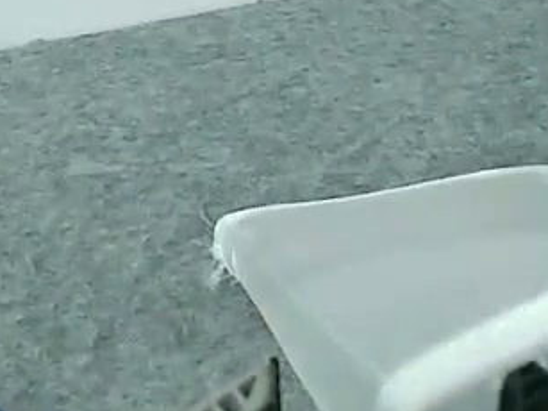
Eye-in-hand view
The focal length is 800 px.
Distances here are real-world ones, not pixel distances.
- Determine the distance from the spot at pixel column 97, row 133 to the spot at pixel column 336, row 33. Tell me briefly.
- Around 11.6 cm.
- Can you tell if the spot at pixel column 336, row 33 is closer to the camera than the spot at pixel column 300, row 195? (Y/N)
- N
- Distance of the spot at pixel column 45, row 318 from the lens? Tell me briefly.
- About 27.2 cm.
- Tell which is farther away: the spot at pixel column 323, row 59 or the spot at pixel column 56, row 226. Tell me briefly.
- Looks like the spot at pixel column 323, row 59.
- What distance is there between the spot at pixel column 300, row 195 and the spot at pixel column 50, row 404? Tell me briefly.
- About 11.0 cm apart.
